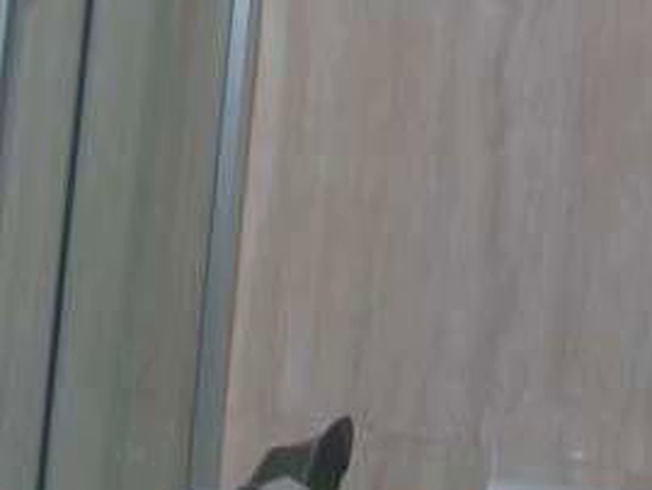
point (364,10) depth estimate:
114 cm
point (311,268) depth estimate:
114 cm
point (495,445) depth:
108 cm
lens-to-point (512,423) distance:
108 cm
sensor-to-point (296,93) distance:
116 cm
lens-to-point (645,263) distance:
105 cm
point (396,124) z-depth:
113 cm
